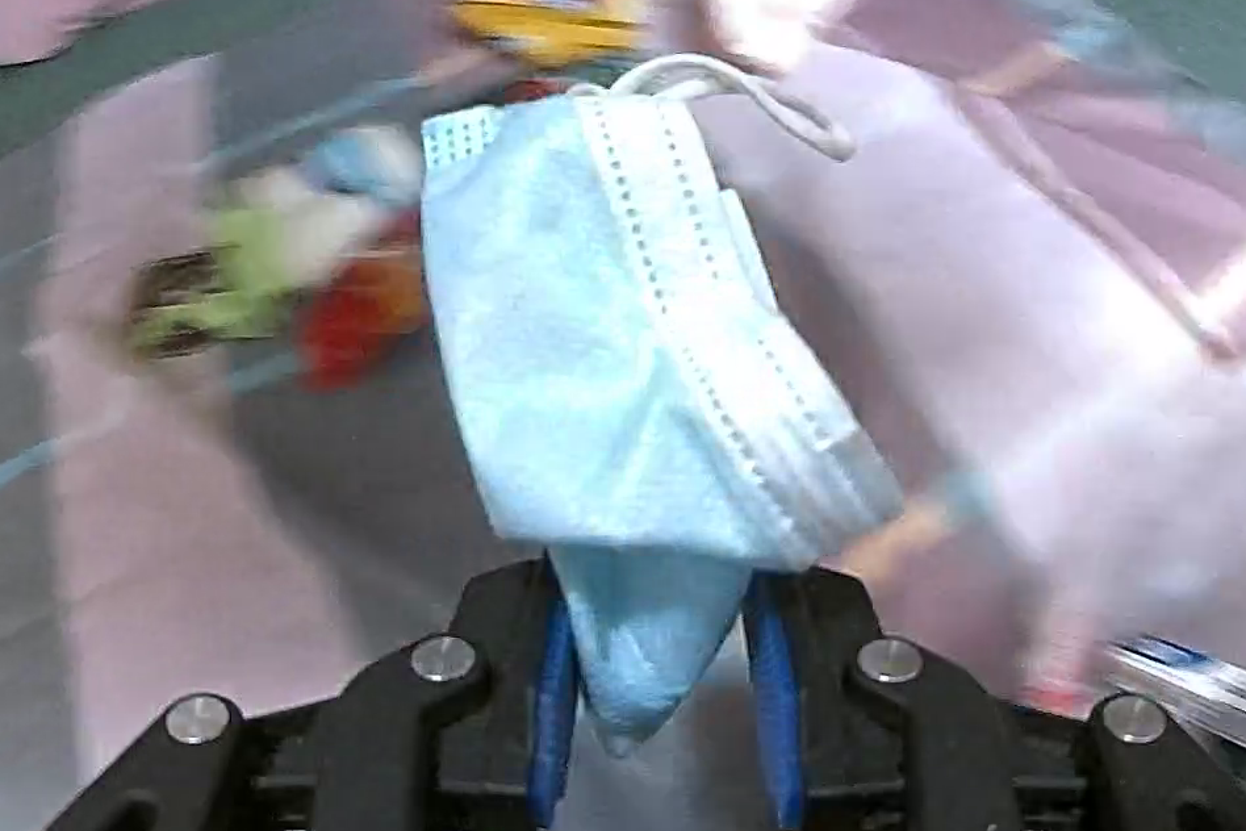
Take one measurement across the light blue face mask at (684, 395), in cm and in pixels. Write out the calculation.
Physical size ≈ 6.8 cm
Edges: (604, 90), (739, 604)
Size in the image = √((739 − 604)² + (604 − 90)²) = 531 px
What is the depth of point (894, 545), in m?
0.28
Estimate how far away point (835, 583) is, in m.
0.09
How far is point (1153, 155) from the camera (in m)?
0.41
